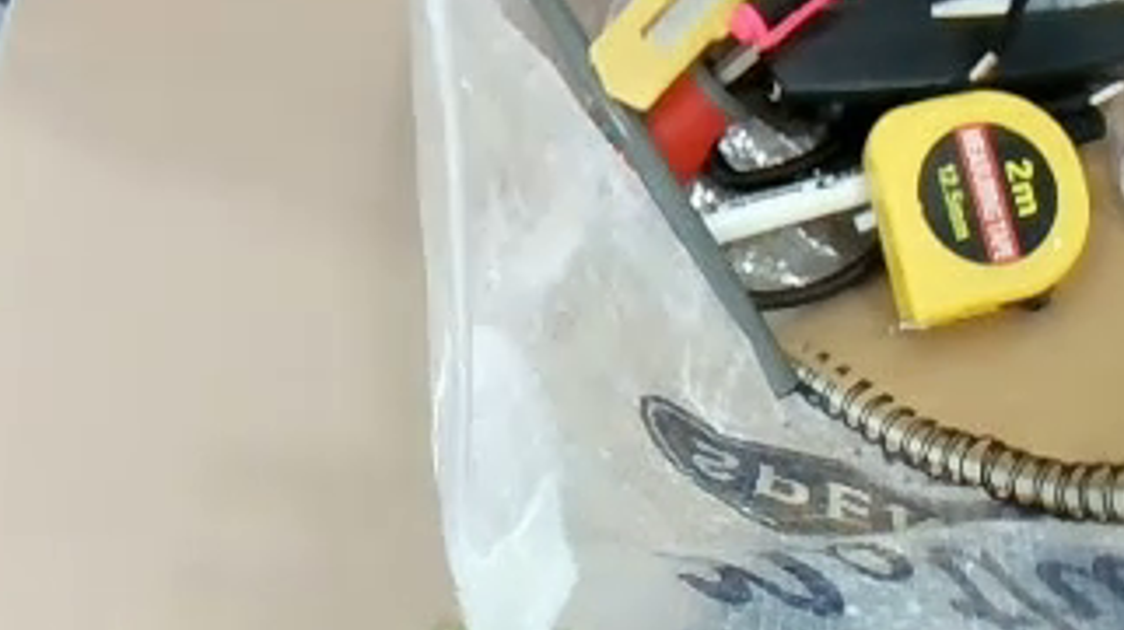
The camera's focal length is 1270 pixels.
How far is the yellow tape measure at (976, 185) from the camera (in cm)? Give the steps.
True size ≈ 5.8 cm
Endpoints: (954, 94), (1006, 305)
Size in the image = √((1006 - 954)² + (305 - 94)²) = 217 px
Distance = focal length × true size / size in the image = 1270 × 5.8 / 217 = 33.9 cm
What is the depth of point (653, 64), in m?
0.323
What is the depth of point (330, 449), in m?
0.386
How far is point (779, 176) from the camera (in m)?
0.345
